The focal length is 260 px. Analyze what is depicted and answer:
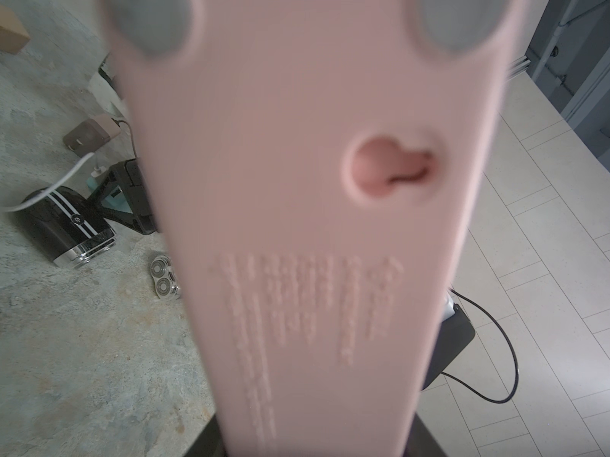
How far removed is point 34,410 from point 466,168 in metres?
0.293

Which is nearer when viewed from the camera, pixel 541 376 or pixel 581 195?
pixel 541 376

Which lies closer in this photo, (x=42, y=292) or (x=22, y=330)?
(x=22, y=330)

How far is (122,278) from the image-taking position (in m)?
0.286

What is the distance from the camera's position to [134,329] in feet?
0.900

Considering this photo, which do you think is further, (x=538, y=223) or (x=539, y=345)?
(x=538, y=223)

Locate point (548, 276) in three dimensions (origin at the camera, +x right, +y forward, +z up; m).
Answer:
(0.678, 0.671, -0.125)

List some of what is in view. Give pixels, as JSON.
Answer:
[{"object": "pink power strip", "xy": [318, 198]}]

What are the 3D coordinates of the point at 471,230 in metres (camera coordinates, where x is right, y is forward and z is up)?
(0.528, 0.783, -0.008)

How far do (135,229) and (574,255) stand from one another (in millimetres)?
997

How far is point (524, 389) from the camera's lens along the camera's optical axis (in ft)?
2.091

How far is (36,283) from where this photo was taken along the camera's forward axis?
22.0 centimetres

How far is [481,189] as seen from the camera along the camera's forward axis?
2.634 feet

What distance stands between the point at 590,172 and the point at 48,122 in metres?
1.154

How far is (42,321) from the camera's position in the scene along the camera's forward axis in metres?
0.212

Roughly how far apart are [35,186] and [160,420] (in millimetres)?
241

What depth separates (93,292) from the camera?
0.837 ft

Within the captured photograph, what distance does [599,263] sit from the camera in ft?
2.076
